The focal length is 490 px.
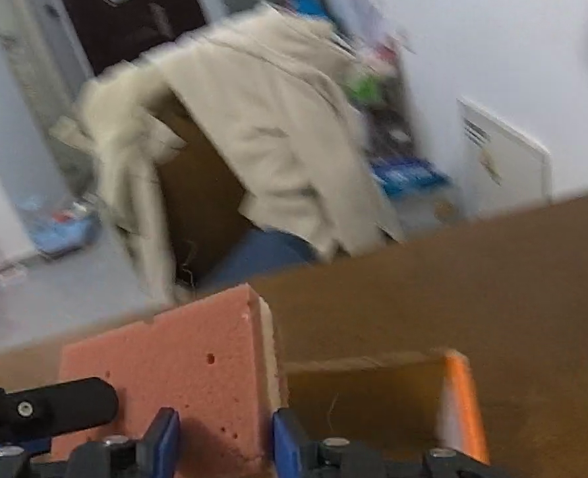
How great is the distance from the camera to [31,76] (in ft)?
10.239

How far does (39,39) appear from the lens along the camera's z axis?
3.268 meters

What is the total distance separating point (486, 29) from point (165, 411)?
107.7 cm

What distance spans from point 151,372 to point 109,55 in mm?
4601

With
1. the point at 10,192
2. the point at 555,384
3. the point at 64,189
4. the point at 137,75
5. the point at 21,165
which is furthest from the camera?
the point at 64,189

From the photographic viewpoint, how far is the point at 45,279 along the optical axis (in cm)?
238.9

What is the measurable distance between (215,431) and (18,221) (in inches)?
108.23

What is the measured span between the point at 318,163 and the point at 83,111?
1.538 ft

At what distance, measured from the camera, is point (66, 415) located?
0.130 metres

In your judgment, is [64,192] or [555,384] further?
[64,192]

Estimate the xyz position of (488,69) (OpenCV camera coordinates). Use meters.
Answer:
(0.452, -0.396, 1.019)

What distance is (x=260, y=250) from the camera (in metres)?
0.841

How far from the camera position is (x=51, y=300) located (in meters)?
2.166

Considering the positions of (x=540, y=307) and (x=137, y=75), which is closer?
(x=540, y=307)

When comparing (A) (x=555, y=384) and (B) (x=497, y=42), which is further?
(B) (x=497, y=42)

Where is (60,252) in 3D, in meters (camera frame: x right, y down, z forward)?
(-1.316, 0.051, 2.558)

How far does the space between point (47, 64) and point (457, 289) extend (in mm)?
3902

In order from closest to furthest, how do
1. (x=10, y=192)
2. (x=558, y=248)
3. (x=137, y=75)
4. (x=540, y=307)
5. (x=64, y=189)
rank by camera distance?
1. (x=540, y=307)
2. (x=558, y=248)
3. (x=137, y=75)
4. (x=10, y=192)
5. (x=64, y=189)

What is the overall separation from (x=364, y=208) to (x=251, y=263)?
0.241 m

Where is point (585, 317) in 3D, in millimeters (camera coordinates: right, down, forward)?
(213, 48, 307)

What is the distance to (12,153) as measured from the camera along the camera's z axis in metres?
2.534

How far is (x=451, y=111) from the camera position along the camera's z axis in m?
1.343

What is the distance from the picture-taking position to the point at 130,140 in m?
0.866
